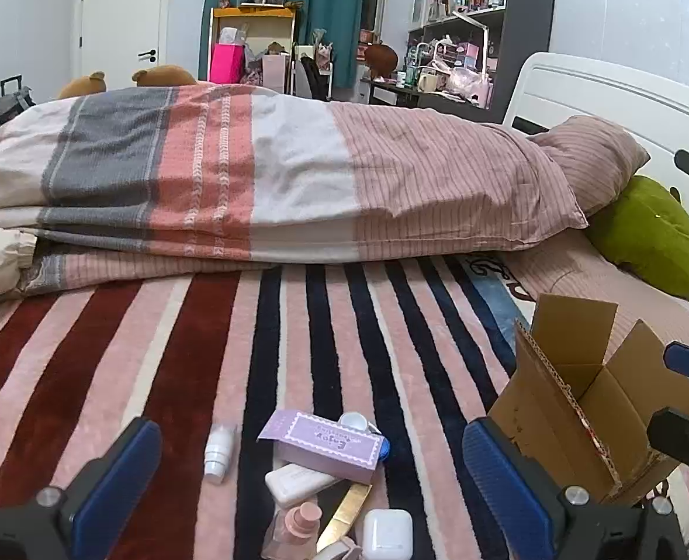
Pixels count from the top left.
deeper of the white tube at pixel column 219, row 449 and the striped blanket at pixel column 173, row 363: the striped blanket
the white earbud case at pixel column 386, row 531 camera depth: 23.9cm
the gold stick at pixel column 346, row 510 depth: 25.3cm
range to the white bar at pixel column 296, row 483: 26.8cm
the surface at column 209, row 495 camera depth: 25.0cm
